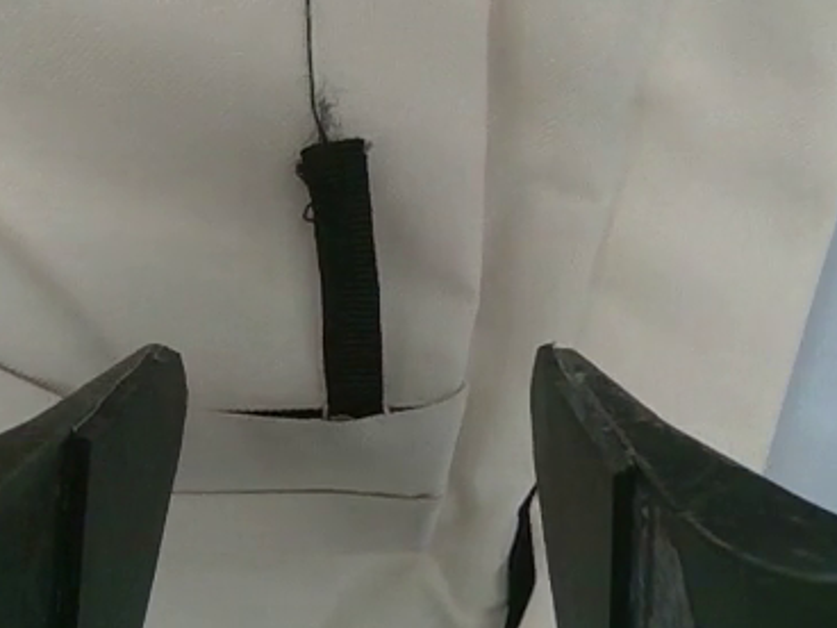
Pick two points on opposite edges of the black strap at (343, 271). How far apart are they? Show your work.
Real size ≈ 5.3 cm
Opposite edges: (329, 139), (360, 417)
Size in pixels = sqrt((360 - 329)^2 + (417 - 139)^2) = 280 px
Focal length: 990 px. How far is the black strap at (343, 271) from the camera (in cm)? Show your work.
Distance from the camera = focal length * real size / size in pixels = 990 * 5.3 / 280 = 18.7 cm
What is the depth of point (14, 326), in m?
0.173
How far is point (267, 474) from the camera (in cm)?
20.0
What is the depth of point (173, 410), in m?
0.141
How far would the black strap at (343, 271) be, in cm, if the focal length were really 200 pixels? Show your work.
Distance from the camera = focal length * real size / size in pixels = 200 * 5.3 / 280 = 3.8 cm
